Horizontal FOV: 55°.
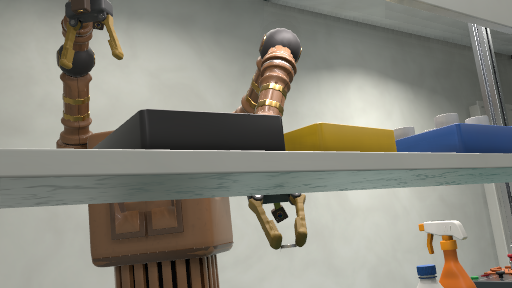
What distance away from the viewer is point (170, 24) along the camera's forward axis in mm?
3164

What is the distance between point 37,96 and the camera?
8.552 ft

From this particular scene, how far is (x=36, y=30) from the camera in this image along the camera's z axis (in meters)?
2.678

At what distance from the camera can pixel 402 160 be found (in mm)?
485

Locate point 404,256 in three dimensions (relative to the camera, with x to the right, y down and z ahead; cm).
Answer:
(118.7, 89.9, 392.3)

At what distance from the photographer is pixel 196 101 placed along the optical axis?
3.150 metres

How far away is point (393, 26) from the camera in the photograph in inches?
173.96

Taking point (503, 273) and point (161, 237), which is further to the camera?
point (503, 273)

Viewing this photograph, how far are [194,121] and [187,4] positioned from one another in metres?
3.057

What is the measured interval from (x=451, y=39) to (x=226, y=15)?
2.617 metres

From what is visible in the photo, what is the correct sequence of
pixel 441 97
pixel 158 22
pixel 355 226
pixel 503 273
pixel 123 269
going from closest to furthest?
pixel 123 269 → pixel 503 273 → pixel 158 22 → pixel 355 226 → pixel 441 97

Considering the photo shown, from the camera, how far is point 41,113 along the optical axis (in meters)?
2.599

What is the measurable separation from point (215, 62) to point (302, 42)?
840 mm

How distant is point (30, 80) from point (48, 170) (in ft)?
8.422

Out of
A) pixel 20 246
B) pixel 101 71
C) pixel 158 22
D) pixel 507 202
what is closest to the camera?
pixel 507 202

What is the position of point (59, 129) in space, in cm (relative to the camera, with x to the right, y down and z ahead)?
(-105.5, -7.8, 263.4)

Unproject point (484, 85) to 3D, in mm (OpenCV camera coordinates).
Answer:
(559, -143, 1199)

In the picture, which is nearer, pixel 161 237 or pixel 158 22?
pixel 161 237

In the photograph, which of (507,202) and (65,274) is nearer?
(507,202)

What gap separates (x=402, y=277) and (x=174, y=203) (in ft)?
10.164

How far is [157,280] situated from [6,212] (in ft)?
5.033

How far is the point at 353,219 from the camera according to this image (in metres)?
3.698

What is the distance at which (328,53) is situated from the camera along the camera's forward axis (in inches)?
154.88
